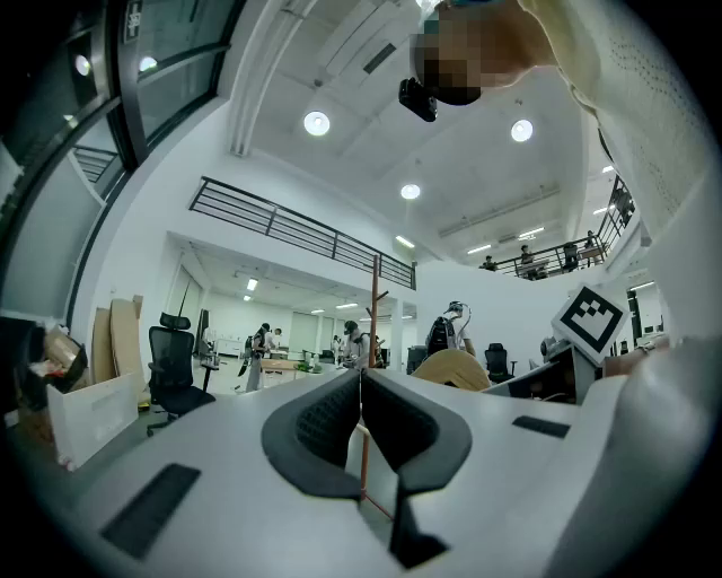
- What's nearer the camera in this picture, the point at (481, 190) or the point at (413, 220)? Use a full sentence.
- Of the point at (481, 190) and the point at (413, 220), nearest the camera position is the point at (481, 190).
- What is the distance between the point at (221, 207) and the point at (452, 146), measured point to point in metres? Use a full sentence.
- The segment joining the point at (221, 207) and the point at (452, 146) has a length of 6.17 meters.
- Work out how far the point at (342, 211) is from the camera's viewpoint. I need it in metres. Use a full sentence.
- The camera sees the point at (342, 211) at a depth of 4.83 meters.
- I want to know how far the point at (221, 207) is from the camera. I need it in metres. Tell me briefly.
- The depth at the point at (221, 207) is 2.57 meters.
- Camera distance of the point at (314, 243) in metres? Use a full sentence.
- Looking through the camera, the point at (314, 243) is about 3.83 meters away.
- Please report the distance between the lens and the point at (452, 146). I need it in metres. Use a full sentence.
- The point at (452, 146) has a depth from the camera of 3.89 meters.
- How far off is the point at (326, 191) from whoever took this picture in metres? Use a full sentence.
- Measured from the camera, the point at (326, 191) is 4.48 meters away.
- What is the distance between the point at (326, 191) and the point at (314, 243), measured point to point in metres? Use a full sentence.
- The straight-line distance between the point at (326, 191) and the point at (314, 243) is 1.85 meters.
